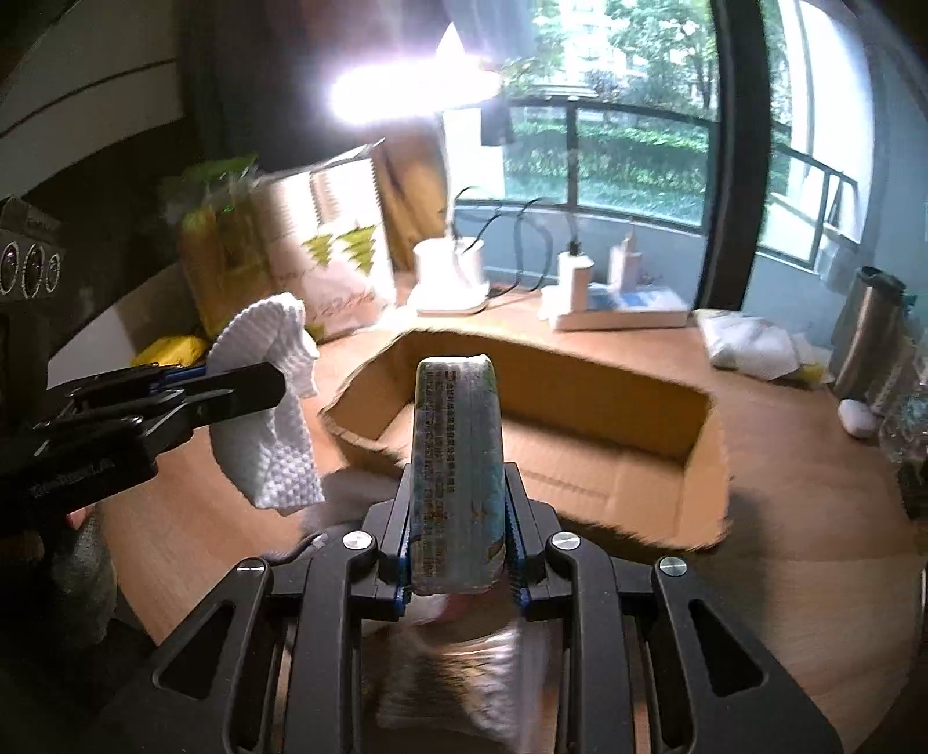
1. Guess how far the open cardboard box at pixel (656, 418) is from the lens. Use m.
0.245
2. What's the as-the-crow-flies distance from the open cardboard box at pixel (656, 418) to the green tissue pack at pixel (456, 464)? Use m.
0.220
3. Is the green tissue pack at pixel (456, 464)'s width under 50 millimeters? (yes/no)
Yes
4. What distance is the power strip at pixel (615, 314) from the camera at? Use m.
0.397
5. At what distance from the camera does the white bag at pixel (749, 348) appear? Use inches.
12.2
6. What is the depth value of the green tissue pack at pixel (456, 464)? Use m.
0.088
